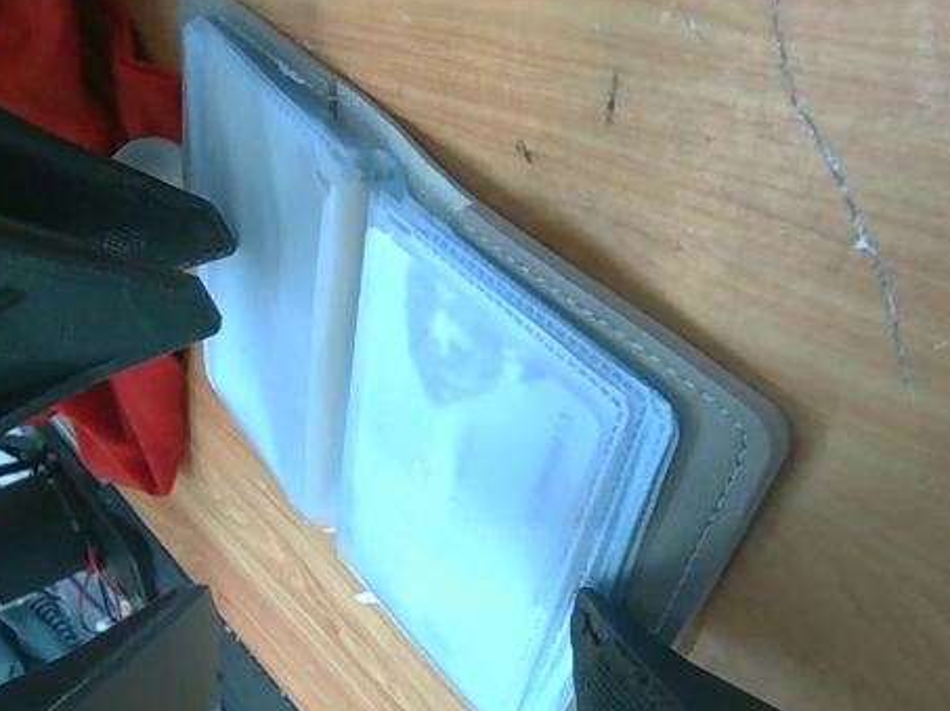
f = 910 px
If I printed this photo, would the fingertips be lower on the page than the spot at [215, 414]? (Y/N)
Y

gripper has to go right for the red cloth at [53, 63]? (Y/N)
N

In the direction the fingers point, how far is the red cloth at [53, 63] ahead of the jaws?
0.137 m

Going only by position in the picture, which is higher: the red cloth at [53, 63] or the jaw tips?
the red cloth at [53, 63]

